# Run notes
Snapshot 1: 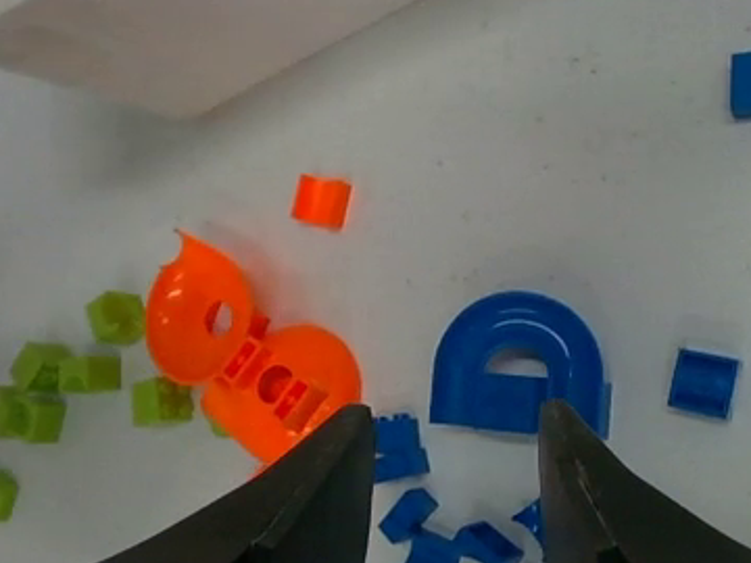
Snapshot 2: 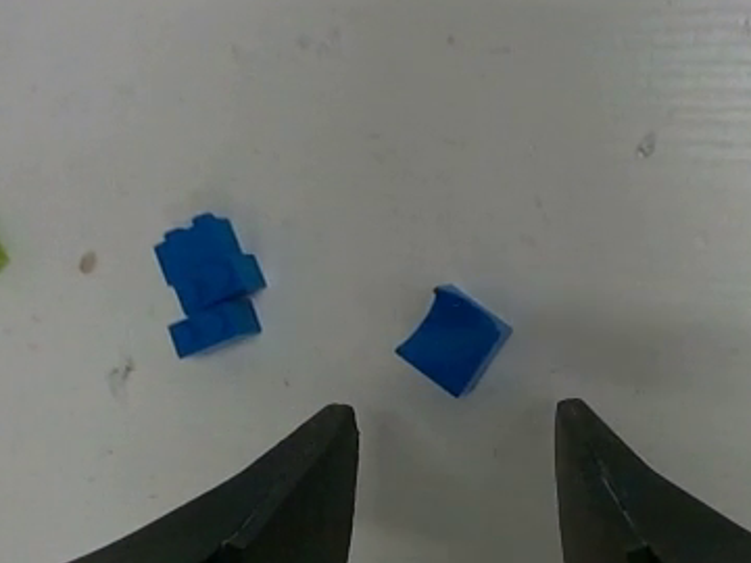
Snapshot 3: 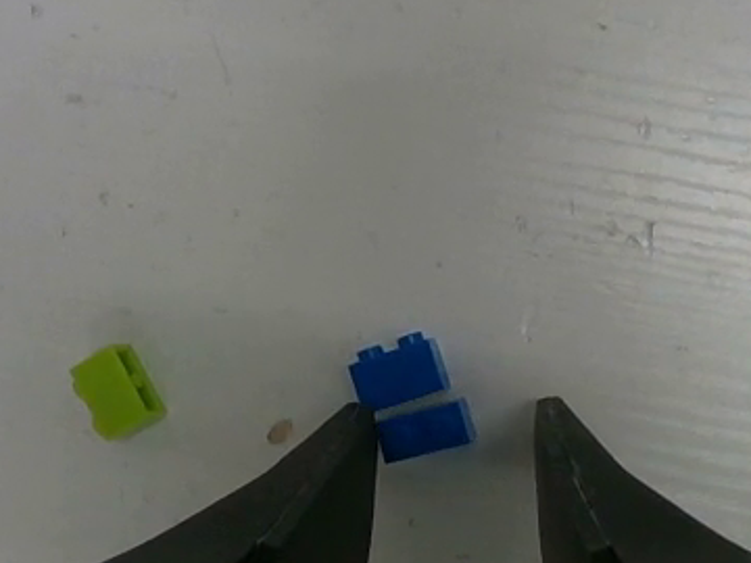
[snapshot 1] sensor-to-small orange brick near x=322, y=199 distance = 27.9 centimetres
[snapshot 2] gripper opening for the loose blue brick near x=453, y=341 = 1.7 centimetres
